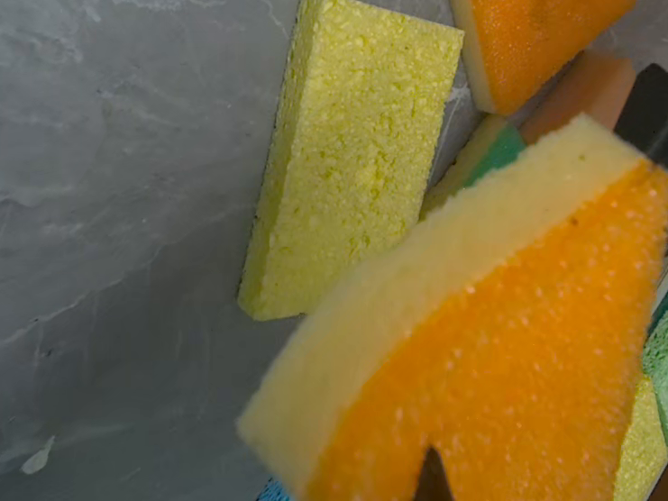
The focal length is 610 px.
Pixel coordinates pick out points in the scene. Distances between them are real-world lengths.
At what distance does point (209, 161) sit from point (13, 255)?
0.065 metres

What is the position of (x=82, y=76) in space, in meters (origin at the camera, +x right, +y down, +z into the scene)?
(-0.076, -0.051, 0.188)

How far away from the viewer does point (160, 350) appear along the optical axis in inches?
9.71

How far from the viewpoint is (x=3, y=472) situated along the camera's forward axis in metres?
0.233

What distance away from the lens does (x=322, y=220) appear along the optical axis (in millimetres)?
244

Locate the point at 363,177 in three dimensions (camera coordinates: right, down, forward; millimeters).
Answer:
(13, -29, 247)

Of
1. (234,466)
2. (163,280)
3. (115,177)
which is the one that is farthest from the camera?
(234,466)

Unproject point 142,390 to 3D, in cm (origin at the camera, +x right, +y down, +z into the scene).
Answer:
(-7.0, 4.6, 25.1)

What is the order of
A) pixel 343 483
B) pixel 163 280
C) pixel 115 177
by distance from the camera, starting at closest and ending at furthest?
pixel 343 483 → pixel 115 177 → pixel 163 280

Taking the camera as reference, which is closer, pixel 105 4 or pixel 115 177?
pixel 105 4

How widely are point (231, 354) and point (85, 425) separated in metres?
0.056

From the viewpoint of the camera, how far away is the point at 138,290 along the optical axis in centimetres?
23.1

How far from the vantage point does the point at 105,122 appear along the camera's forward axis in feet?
0.651

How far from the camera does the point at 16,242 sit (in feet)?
0.659

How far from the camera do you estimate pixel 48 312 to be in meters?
0.216

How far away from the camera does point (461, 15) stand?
9.92 inches

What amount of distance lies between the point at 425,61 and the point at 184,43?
9.6 cm

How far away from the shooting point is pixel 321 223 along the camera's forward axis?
0.244 m

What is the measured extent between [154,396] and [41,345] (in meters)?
0.050

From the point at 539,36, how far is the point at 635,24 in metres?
0.127

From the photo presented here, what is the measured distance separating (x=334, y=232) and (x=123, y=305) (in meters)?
0.080

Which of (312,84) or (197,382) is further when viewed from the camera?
(197,382)
